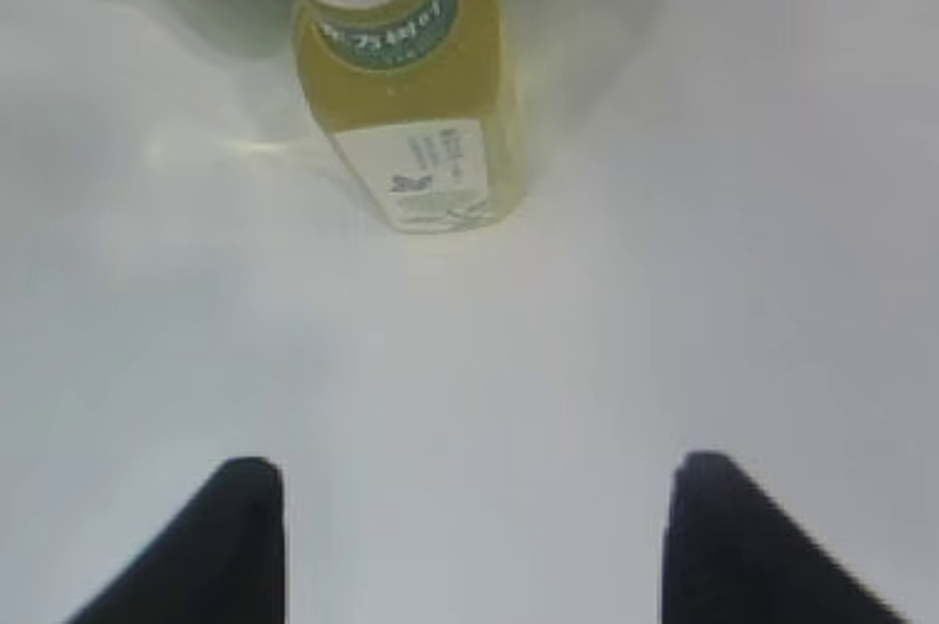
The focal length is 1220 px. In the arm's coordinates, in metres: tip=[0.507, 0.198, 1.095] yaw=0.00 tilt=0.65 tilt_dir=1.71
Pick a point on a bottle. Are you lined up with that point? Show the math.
Bottle: at (400, 71)
Spot straight below the gripper: (556, 554)
Offset right in the image ~ -0.037 m
Offset up in the image ~ 0.127 m
Image right, in the arm's axes = (cos(yaw), sin(yaw)) = (cos(0.00), sin(0.00)) = (1.000, 0.000)
Image up, in the arm's axes = (-sin(yaw), cos(yaw)) = (0.000, 1.000)
Move = offset right * image right + offset up * image up = -0.037 * (1.000, 0.000) + 0.127 * (0.000, 1.000) = (-0.037, 0.127) m
Target = tip + move = (0.507, 0.198) + (-0.037, 0.127) = (0.470, 0.325) m
Distance to move = sqrt((-0.037)**2 + 0.127**2) = 0.132 m
Lined up (within 0.02 m)? 0.132 >= 0.02, so no
